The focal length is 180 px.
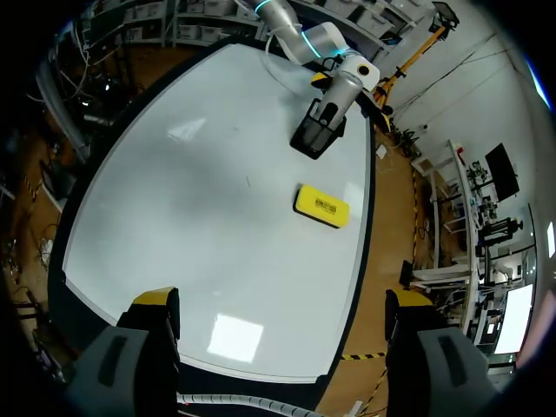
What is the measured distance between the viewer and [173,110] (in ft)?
1.019

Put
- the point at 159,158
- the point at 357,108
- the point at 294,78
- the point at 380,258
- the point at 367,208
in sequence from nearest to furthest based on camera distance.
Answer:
the point at 159,158 < the point at 367,208 < the point at 294,78 < the point at 357,108 < the point at 380,258

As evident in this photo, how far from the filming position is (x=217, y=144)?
32.5 centimetres

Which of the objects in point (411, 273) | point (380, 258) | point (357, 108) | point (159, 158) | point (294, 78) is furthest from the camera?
point (411, 273)

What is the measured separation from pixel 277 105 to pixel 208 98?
175 mm

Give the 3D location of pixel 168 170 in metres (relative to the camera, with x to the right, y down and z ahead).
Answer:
(-0.207, -0.076, 0.279)

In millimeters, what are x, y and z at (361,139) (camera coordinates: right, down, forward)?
(238, -219, 482)

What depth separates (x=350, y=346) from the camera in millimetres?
1081

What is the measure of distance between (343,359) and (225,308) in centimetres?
138.4

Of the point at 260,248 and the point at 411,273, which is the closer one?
the point at 260,248

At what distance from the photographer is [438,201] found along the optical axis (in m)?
1.797

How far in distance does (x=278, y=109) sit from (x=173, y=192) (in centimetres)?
31.1

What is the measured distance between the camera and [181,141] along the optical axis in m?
0.301

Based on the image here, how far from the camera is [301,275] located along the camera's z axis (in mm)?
310

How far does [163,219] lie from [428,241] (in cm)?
253.3

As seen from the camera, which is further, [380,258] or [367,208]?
[380,258]

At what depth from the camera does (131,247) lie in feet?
0.734

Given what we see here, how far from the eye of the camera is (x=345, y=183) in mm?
403

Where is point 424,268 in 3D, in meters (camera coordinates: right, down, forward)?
(1.655, 0.646, 1.593)

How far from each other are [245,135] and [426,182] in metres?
2.816

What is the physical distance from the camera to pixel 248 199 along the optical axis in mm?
317

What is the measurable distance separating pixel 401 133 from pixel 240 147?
110.03 inches

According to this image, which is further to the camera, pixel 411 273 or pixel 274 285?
pixel 411 273
